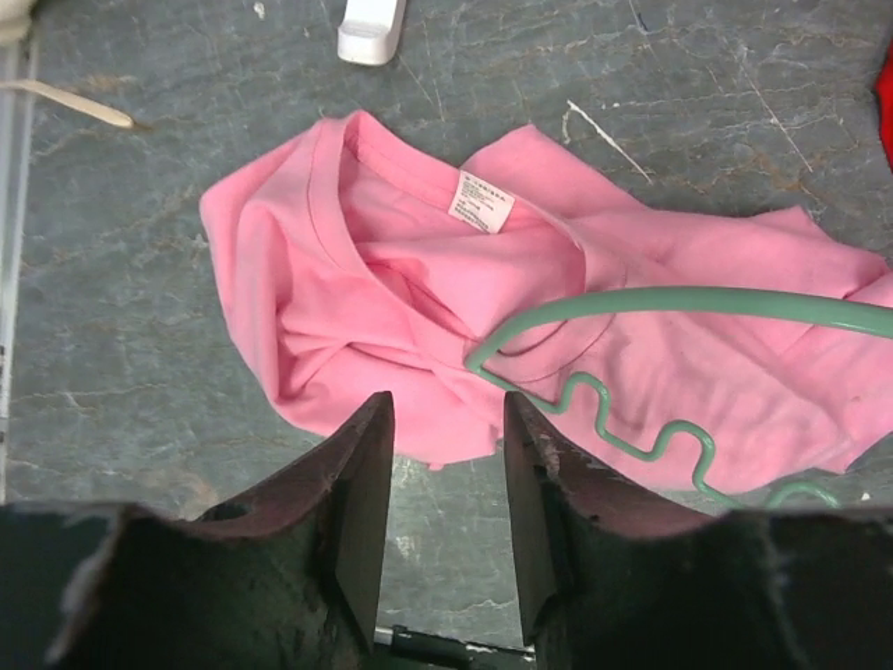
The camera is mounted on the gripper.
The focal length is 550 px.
Please check if the fingers are aligned to the small white label located at <482, 205> within 1 inch.
a. No
b. Yes
-> a
How far forward must the end effector still travel before its fingertips come level with the small white label located at <482, 205>?
a. 6 inches
b. 12 inches
-> a
